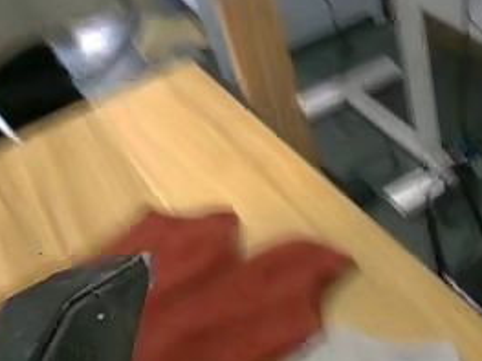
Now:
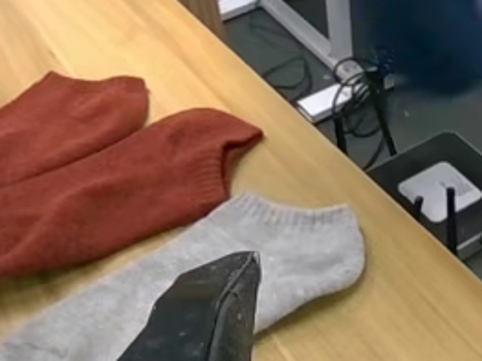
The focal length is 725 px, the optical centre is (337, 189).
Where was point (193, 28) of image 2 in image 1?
[281, 153]
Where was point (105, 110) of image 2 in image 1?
[200, 247]
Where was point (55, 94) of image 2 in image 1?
[152, 233]
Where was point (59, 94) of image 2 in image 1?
[156, 232]
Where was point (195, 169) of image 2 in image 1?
[288, 304]
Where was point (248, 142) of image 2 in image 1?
[342, 273]
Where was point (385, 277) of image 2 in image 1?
out of view
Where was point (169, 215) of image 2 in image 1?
[266, 355]
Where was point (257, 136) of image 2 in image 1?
[350, 266]
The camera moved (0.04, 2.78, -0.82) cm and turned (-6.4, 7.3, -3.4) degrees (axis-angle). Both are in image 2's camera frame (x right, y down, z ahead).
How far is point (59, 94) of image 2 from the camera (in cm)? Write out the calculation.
Match in image 1: (156, 232)
Lens distortion: small
Corrected for the turn = (156, 232) rotated by (6.4, -7.3, 3.4) degrees = (54, 137)
Disparity in y = 137 - 94 = 43 px
Pixels from centre = 137 - 189 = -52 px
Depth = (focal length * move down - pixels from centre * move ahead) / disparity = (725 * 2.78 - (-52) * (-0.82)) / 43 = (2015.5 - 42.64) / 43 = 1972.86 / 43 = 45.9 cm
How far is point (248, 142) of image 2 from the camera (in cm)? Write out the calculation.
Match in image 1: (342, 273)
Lens distortion: small
Corrected for the turn = (342, 273) rotated by (6.4, -7.3, 3.4) degrees = (247, 189)
Disparity in y = 189 - 142 = 47 px
Pixels from centre = 189 - 189 = 0 px
Depth = (focal length * move down - pixels from centre * move ahead) / disparity = (725 * 2.78 - 0 * (-0.82)) / 47 = (2015.5 - 0) / 47 = 2015.5 / 47 = 42.9 cm
